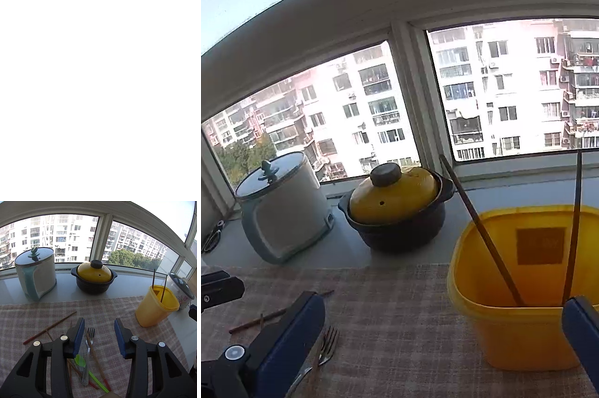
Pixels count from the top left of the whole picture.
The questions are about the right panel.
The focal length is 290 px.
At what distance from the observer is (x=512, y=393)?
0.224 meters

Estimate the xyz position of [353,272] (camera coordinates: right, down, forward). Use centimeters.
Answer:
(-7.6, 11.7, 44.9)

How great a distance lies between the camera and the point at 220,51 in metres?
0.502

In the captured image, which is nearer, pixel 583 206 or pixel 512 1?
pixel 583 206

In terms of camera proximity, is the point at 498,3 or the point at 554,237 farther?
the point at 498,3

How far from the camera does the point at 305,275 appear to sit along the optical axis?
0.475 metres

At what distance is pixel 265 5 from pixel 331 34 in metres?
0.197

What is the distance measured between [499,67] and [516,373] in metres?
0.489

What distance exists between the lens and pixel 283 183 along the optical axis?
48.4 cm

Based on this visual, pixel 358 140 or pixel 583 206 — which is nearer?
pixel 583 206

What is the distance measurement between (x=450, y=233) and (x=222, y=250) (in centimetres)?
60.3

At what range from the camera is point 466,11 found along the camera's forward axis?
0.385m

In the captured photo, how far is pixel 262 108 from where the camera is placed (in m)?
0.630

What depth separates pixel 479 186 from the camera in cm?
55.5

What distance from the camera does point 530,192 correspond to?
49.2 cm

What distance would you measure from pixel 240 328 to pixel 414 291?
0.314 metres

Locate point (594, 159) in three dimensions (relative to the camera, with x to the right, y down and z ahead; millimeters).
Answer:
(393, -86, 486)
